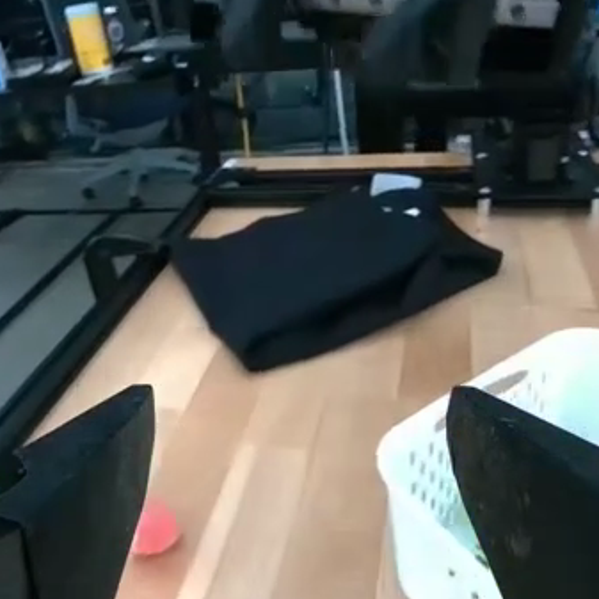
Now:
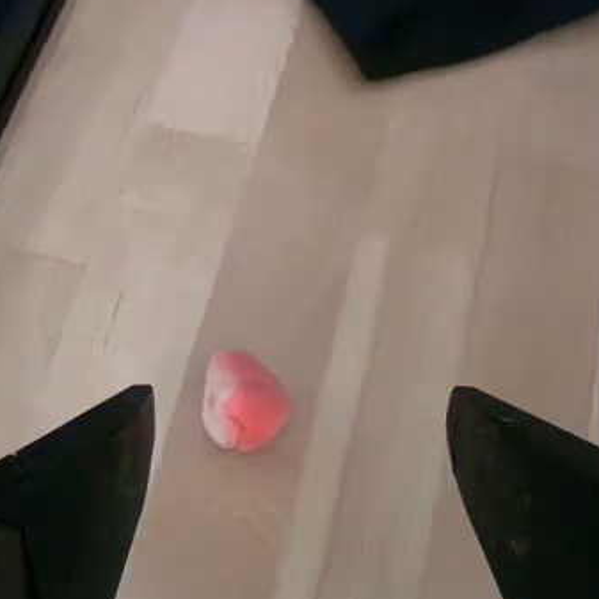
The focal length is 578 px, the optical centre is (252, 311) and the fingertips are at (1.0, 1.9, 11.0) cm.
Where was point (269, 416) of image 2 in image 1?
[168, 535]
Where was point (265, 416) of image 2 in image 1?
[166, 535]
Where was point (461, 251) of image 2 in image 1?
[300, 447]
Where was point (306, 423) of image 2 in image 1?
[195, 543]
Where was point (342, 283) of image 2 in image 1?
[226, 471]
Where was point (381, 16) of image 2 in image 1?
[251, 338]
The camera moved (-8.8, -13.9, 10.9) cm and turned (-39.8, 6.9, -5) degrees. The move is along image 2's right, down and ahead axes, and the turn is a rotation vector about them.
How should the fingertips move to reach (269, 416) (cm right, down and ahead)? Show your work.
Match in image 1: (168, 535)
Lens distortion: small
Without the rotation = (168, 535) rotated by (39.8, -6.9, 5) degrees = (93, 105)
Shift in y = 105 - 416 = -311 px
Pixels from centre = 105 - 311 = -206 px
Depth = (focal length · move down - pixels from centre · move ahead) / shift = (578 · (-13.9) - (-206) · 10.9) / (-311) = (-8034.2 - (-2245.4)) / (-311) = -5788.8 / (-311) = 18.6 cm
Right of the camera = (x - centre x) · depth / focal length = (269 - 252) · 18.6 / 578 = 0.5 cm
Down from the camera = (y - centre y) · depth / focal length = (416 - 311) · 18.6 / 578 = 3.4 cm
From the fingertips = (right, down, depth) - fingertips = (0.5, 3.4, 18.6) - (1.0, 1.9, 11.0) = (-0.5, 1.5, 7.6) cm
Would closing now pinch that exact spot? no
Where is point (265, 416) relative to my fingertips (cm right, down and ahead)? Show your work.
Match in image 1: (166, 535)
Lens distortion: small
Without the rotation = (166, 535) rotated by (39.8, -6.9, 5) degrees = (91, 105)
Shift in y = 105 - 416 = -311 px
Pixels from centre = 105 - 311 = -206 px
Depth = (focal length · move down - pixels from centre · move ahead) / shift = (578 · (-13.9) - (-206) · 10.9) / (-311) = (-8034.2 - (-2245.4)) / (-311) = -5788.8 / (-311) = 18.6 cm
Right of the camera = (x - centre x) · depth / focal length = (265 - 252) · 18.6 / 578 = 0.4 cm
Down from the camera = (y - centre y) · depth / focal length = (416 - 311) · 18.6 / 578 = 3.4 cm
From the fingertips = (right, down, depth) - fingertips = (0.4, 3.4, 18.6) - (1.0, 1.9, 11.0) = (-0.6, 1.5, 7.6) cm
Would closing now pinch that exact spot? no
